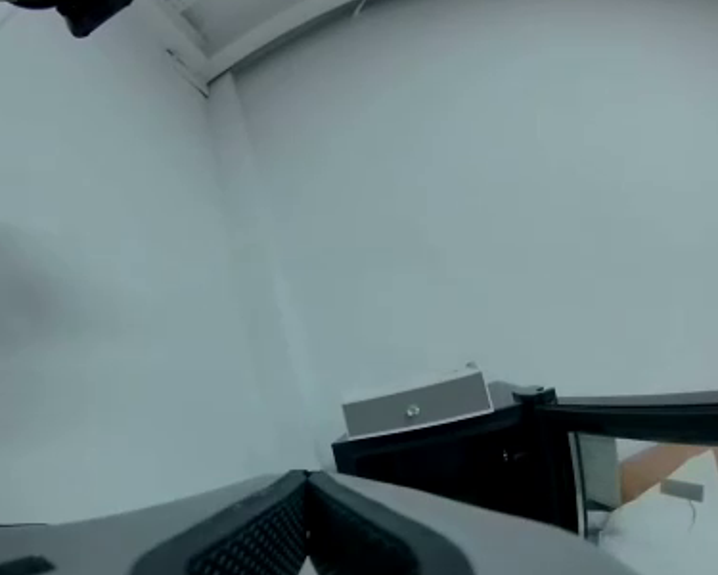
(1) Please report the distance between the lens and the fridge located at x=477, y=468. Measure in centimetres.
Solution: Along the camera's viewing axis, the fridge located at x=477, y=468 is 42.9 centimetres out.
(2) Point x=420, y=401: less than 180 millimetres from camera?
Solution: No
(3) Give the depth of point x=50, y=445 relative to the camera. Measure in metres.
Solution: The distance between the lens and point x=50, y=445 is 0.260 metres.
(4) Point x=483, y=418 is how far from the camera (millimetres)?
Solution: From the viewpoint of this photo, point x=483, y=418 is 423 millimetres away.
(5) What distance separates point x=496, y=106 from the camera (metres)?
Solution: Point x=496, y=106 appears at a camera distance of 1.019 metres.
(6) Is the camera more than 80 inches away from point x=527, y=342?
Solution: No
